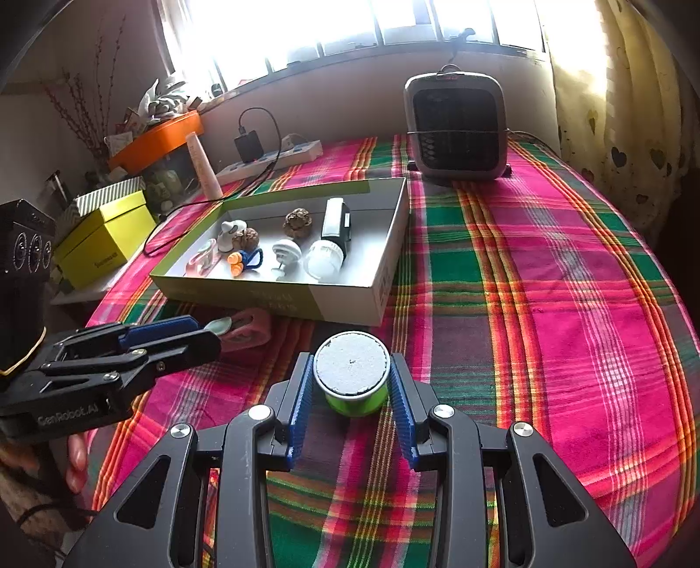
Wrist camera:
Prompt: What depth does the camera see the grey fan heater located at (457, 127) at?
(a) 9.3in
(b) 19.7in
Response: (a) 9.3in

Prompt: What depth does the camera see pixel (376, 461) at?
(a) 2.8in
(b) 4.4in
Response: (b) 4.4in

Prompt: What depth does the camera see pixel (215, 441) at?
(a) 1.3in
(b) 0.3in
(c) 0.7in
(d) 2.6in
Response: (d) 2.6in

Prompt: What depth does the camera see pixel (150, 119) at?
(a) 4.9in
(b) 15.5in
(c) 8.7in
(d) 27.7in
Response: (b) 15.5in

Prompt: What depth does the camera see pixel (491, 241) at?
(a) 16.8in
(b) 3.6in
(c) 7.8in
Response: (c) 7.8in

